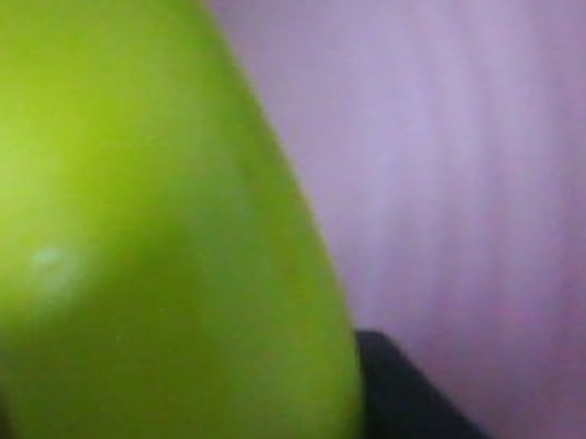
Find the distance between pixel (453, 375) and the camera. 154 millimeters
Find the distance between pixel (37, 177) and the camera. 88 millimeters
Find the distance between pixel (343, 162) and the camera. 157 millimeters
Find the distance between pixel (496, 203) and the camera. 153 millimeters
